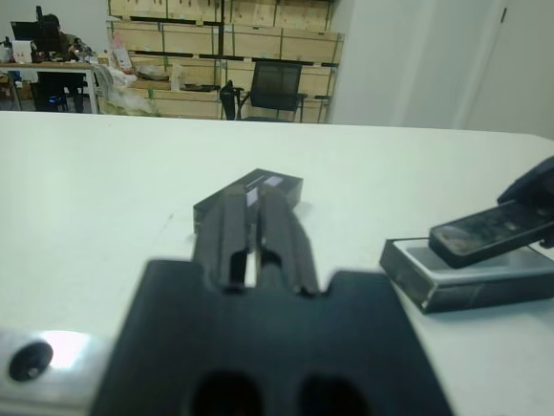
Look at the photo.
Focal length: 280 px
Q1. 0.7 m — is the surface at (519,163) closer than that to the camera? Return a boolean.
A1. true

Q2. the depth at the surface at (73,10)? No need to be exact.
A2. 2.7 m

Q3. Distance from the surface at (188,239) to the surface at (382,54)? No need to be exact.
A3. 2.7 m

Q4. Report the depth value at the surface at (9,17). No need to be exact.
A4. 2.6 m

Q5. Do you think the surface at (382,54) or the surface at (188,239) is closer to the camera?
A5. the surface at (188,239)

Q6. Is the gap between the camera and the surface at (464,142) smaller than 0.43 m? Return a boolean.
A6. false

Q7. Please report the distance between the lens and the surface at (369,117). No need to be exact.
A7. 2.6 m

